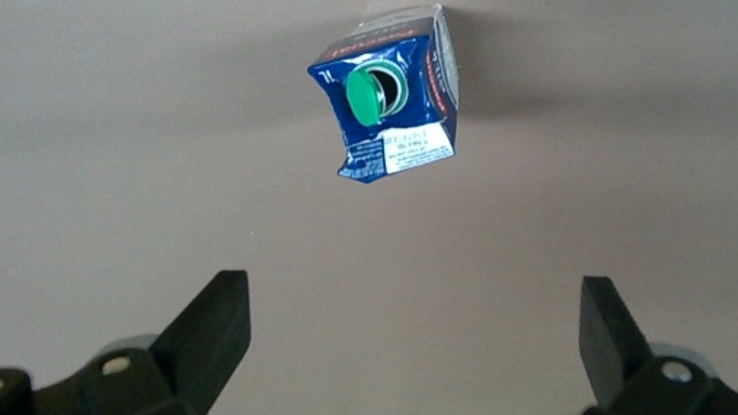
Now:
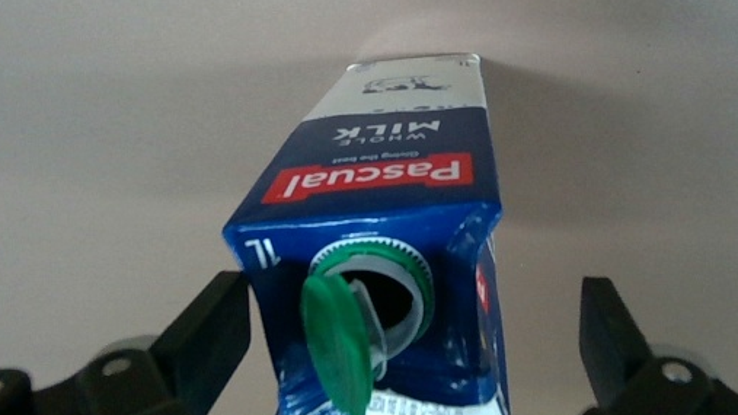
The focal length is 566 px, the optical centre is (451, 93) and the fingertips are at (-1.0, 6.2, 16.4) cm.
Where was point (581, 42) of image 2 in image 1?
out of view
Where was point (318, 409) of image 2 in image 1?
[361, 142]
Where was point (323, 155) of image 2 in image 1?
[350, 44]
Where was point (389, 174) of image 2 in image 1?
[380, 39]
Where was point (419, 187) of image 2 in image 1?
[394, 39]
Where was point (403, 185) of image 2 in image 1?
[389, 42]
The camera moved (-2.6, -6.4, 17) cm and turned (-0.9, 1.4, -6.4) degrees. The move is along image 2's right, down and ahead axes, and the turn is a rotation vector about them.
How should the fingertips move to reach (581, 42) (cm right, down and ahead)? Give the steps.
Same point in image 1: out of view, so can't triangulate
Depth ~ 31.8 cm
Right of the camera = (x - centre x) * depth / focal length = (581 - 451) * 31.8 / 566 = 7.3 cm
Down from the camera = (y - centre y) * depth / focal length = (42 - 93) * 31.8 / 566 = -2.9 cm
From the fingertips = (right, down, depth) - fingertips = (7.3, -2.9, 31.8) - (-1.0, 6.2, 16.4) = (8.3, -9.1, 15.4) cm
Between the fingers? no
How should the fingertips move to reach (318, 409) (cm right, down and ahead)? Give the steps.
Same point in image 1: (361, 142)
Lens distortion: small
Corrected for the turn = (361, 142) rotated by (0.9, -1.4, 6.4) degrees = (342, 122)
Parallax in y = 122 - 409 = -287 px
Pixels from centre = 122 - 93 = 29 px
Depth = (focal length * move down - pixels from centre * move ahead) / parallax = (566 * (-6.4) - 29 * 17) / (-287) = (-3622.4 - 493) / (-287) = -4115.4 / (-287) = 14.3 cm
Right of the camera = (x - centre x) * depth / focal length = (318 - 451) * 14.3 / 566 = -3.4 cm
Down from the camera = (y - centre y) * depth / focal length = (409 - 93) * 14.3 / 566 = 8.0 cm
From the fingertips = (right, down, depth) - fingertips = (-3.4, 8.0, 14.3) - (-1.0, 6.2, 16.4) = (-2.4, 1.8, -2.1) cm
Between the fingers? maybe
